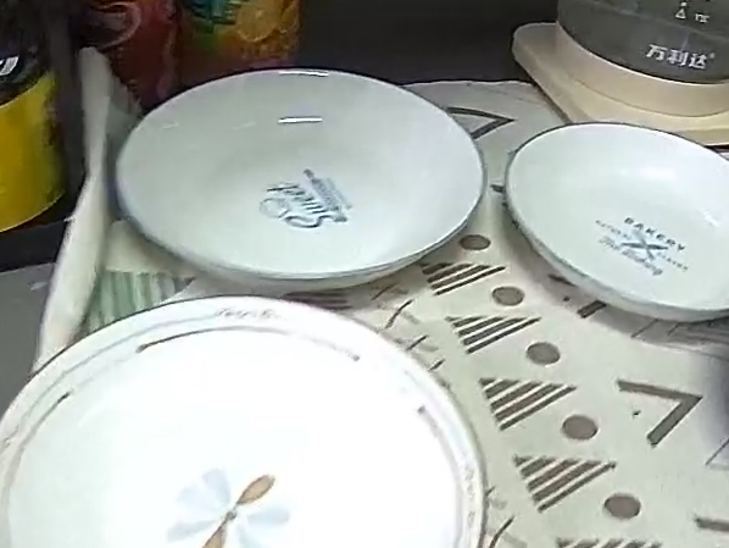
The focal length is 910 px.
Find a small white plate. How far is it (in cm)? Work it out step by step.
Location: (291, 180)
Edge pixels: (116, 180), (483, 180)
Span in pixels = 483 - 116 = 367 px
Physical span ~ 19.2 cm
Distance from the camera = focal length * physical span / span in pixels = 910 * 19.2 / 367 = 47.6 cm
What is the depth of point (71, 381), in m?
0.377
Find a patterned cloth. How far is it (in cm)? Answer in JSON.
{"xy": [624, 450], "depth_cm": 39.4}
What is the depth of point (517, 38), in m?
0.621
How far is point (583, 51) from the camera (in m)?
0.557
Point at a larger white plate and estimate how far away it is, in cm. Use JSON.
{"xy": [238, 499], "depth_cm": 36.3}
